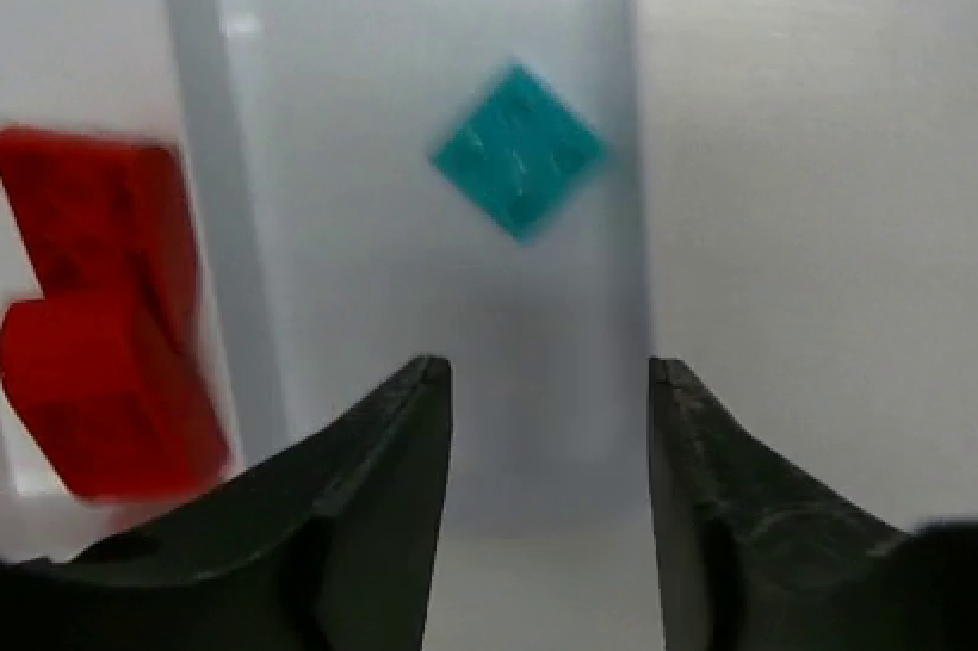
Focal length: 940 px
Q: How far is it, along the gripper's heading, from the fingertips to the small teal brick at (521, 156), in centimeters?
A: Roughly 7.8 centimeters.
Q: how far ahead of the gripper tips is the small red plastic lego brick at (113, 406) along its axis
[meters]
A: That'd be 0.030 meters.
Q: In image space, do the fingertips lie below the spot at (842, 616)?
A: No.
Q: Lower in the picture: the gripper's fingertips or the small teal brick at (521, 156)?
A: In the picture, the gripper's fingertips appear lower than the small teal brick at (521, 156).
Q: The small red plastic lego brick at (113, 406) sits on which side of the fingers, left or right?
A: Left for the small red plastic lego brick at (113, 406).
